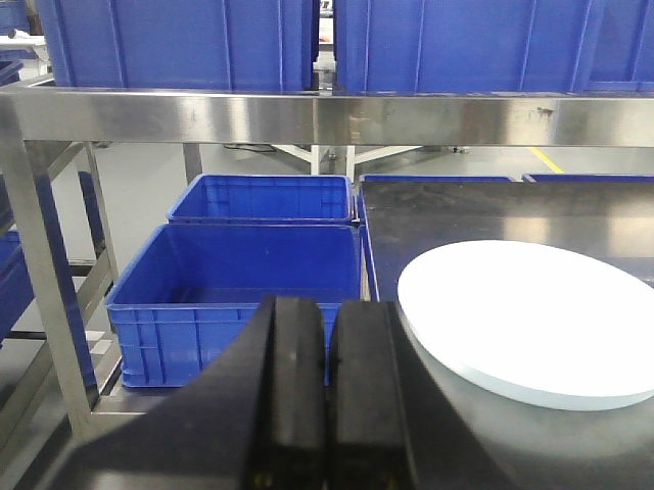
**Check which of point (500, 203) and point (394, 76) is farther from the camera.
(A) point (500, 203) (B) point (394, 76)**
B

**From where this photo was taken, how far away is point (272, 249)?
(A) 112.6 cm (B) 192.2 cm (C) 66.0 cm**
A

**Quick check: how far is point (528, 437) from point (394, 200)?
(A) 33.9 cm (B) 53.8 cm (C) 21.3 cm**
A

**Say the depth of point (607, 304).
(A) 17.9 cm (B) 37.0 cm (C) 8.7 cm**
B

